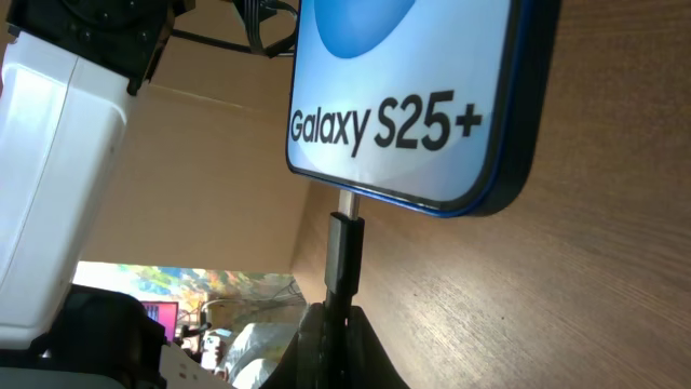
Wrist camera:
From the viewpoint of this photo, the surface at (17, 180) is 7.3 inches away.
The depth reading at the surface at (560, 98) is 12.5 inches.
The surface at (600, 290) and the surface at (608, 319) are 0.8 inches apart.
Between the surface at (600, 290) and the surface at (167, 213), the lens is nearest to the surface at (600, 290).
